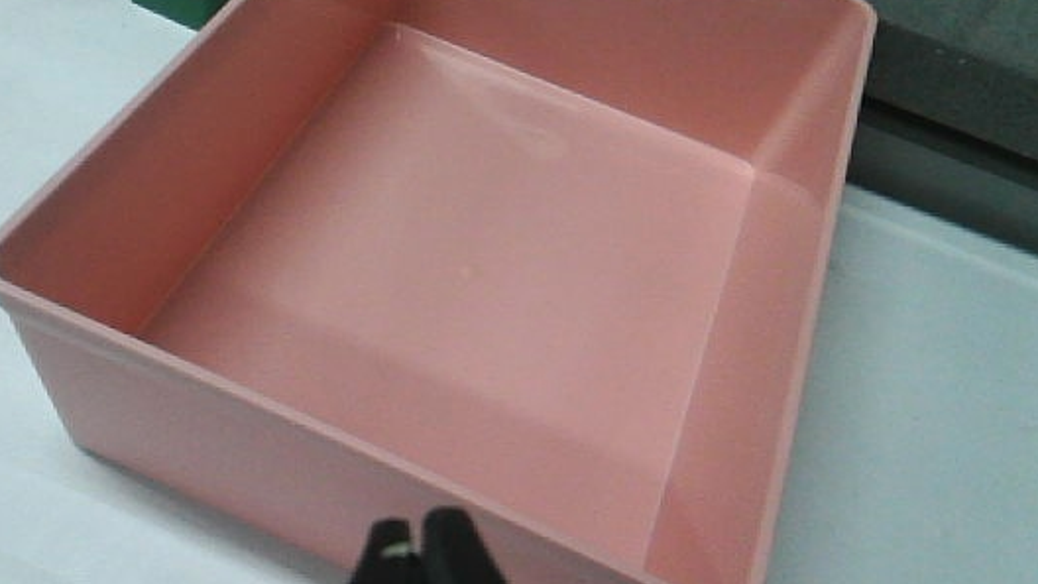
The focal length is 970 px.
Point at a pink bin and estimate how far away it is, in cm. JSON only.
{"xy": [462, 225], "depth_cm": 45.5}
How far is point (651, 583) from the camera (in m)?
0.25
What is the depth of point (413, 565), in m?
0.10
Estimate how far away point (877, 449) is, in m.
0.42
